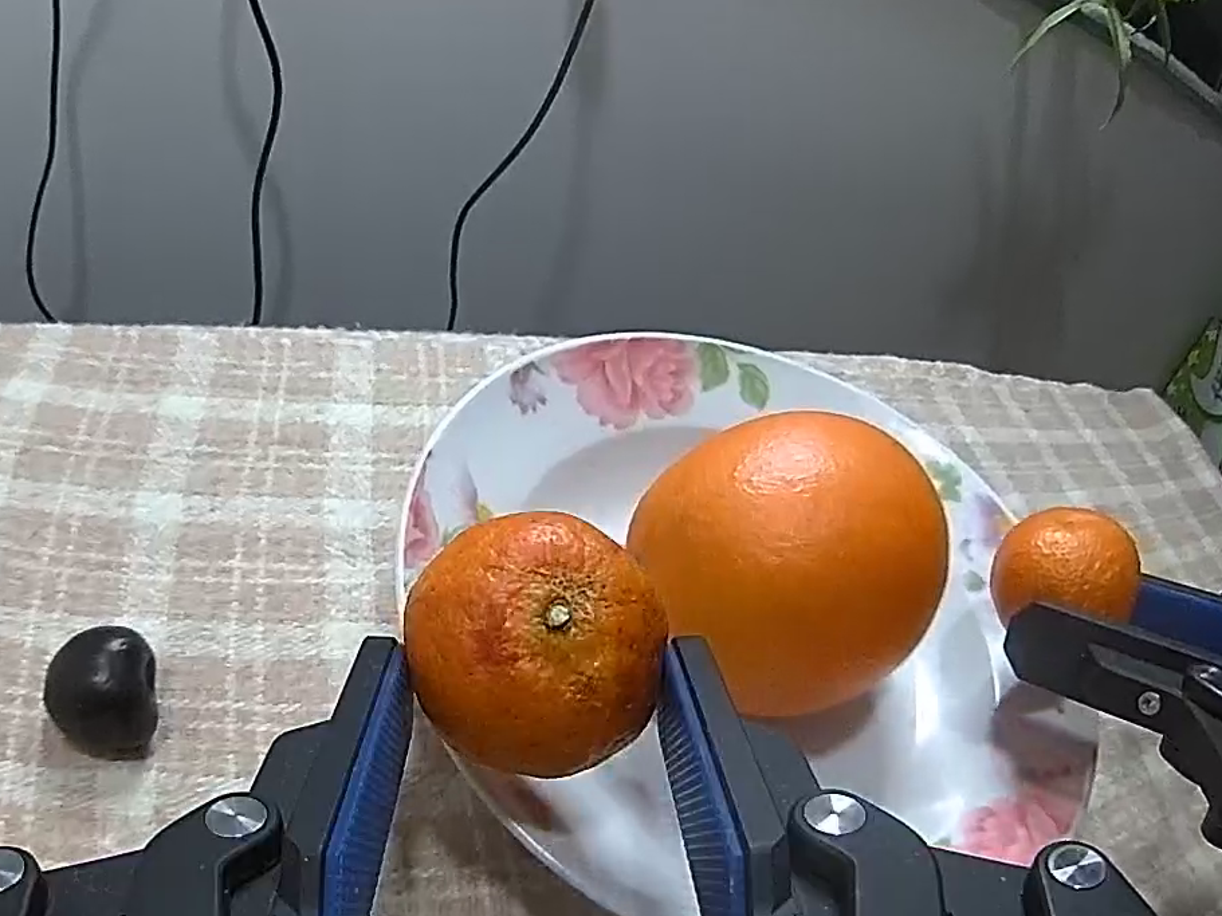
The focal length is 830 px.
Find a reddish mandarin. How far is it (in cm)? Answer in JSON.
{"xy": [535, 641], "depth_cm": 10.2}
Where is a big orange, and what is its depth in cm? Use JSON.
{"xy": [790, 561], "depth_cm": 14.5}
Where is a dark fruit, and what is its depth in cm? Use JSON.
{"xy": [103, 692], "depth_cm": 13.6}
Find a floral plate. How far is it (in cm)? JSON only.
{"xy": [553, 397], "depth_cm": 21.2}
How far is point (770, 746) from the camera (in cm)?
9.1
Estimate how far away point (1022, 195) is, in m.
0.49
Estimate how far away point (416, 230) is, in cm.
44.0
